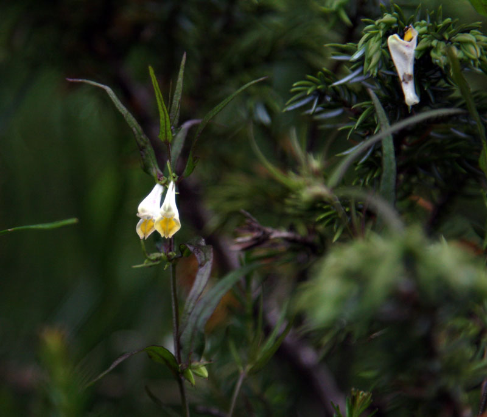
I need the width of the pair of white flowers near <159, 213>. 0.010 meters
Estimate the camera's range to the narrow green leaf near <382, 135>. 0.141 meters
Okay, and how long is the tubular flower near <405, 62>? 0.018 meters
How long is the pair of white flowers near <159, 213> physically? 0.014 meters
